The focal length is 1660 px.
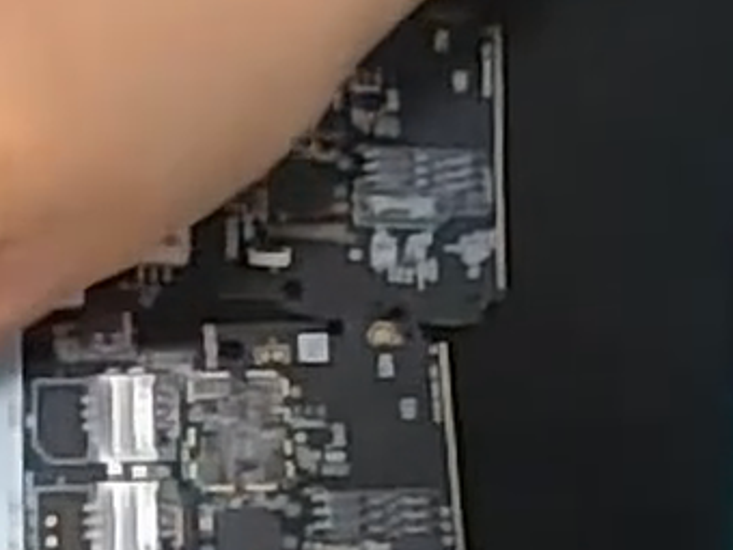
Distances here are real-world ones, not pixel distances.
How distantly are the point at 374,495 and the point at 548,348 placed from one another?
0.058 meters

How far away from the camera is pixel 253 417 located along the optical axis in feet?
0.985

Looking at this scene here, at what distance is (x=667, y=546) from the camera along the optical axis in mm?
336

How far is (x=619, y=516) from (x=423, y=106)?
89mm

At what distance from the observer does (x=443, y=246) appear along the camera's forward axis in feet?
1.037

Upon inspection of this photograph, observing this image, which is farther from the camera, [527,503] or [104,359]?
[527,503]

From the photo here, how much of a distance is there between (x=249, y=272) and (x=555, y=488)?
0.077 meters

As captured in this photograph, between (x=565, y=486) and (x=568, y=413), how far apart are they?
0.57 inches

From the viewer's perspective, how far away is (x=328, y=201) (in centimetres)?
31.7

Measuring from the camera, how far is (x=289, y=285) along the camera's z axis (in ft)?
1.021

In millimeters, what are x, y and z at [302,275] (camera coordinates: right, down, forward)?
(-12, 0, 312)

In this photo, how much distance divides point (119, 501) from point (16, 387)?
0.093 ft

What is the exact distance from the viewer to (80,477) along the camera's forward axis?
29.2 centimetres

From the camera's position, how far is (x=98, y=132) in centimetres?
23.7

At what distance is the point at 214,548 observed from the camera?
29.1 centimetres

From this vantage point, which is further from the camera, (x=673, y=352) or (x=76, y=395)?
(x=673, y=352)

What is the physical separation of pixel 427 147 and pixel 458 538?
7.4 centimetres

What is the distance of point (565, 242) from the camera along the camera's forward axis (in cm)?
33.6

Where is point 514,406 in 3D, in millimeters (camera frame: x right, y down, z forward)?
(29, 26, 338)

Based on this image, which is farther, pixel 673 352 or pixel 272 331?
pixel 673 352

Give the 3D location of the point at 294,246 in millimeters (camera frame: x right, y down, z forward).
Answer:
(-14, -5, 313)
